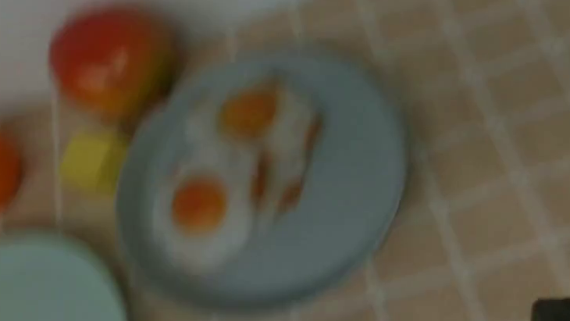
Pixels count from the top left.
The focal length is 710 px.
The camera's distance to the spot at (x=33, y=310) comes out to 460mm.
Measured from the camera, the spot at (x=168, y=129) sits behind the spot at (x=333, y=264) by 80mm.
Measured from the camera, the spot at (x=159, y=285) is 412mm away.
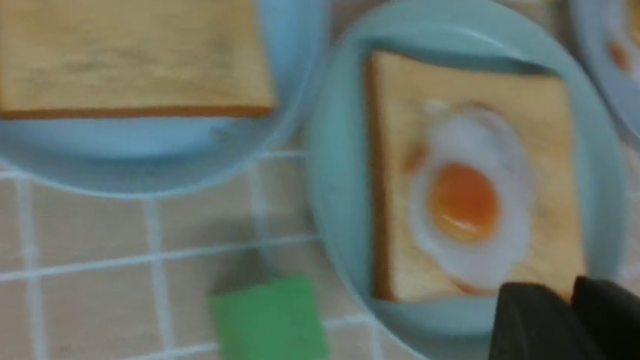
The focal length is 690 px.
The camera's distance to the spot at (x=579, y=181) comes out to 394mm.
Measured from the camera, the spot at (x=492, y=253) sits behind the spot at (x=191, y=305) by 48mm.
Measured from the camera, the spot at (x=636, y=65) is 432mm away.
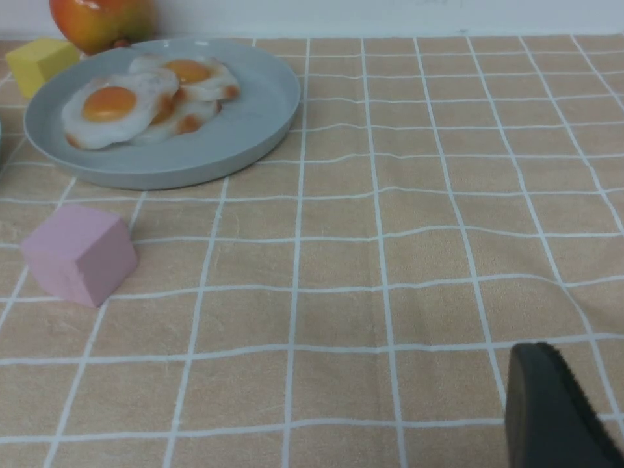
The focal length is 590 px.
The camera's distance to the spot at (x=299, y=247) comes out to 333mm.
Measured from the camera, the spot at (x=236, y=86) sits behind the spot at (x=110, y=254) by 145mm.
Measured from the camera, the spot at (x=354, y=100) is 457mm away.
